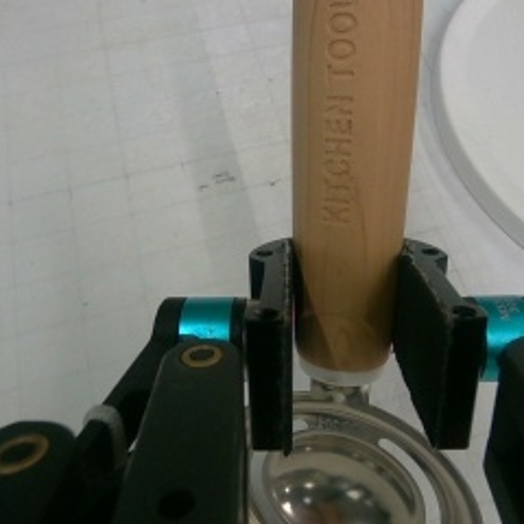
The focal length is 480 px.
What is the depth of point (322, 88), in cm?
8.5
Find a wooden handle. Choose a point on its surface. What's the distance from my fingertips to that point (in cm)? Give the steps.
Where the fingertips would meet: pixel (332, 289), depth ≈ 11.2 cm
Wooden handle: pixel (356, 38), depth ≈ 8.2 cm
Forward = object depth - fingertip depth = 8.2 - 11.2 = -3.0 cm
Right of the fingertips ≈ 0.2 cm
Down from the fingertips ≈ -4.5 cm
Straight-line distance = √(forward² + right² + down²) = √((-3.0)² + 0.2² + (-4.5)²) = 5.4 cm
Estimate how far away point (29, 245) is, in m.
0.188
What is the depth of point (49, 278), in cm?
18.2
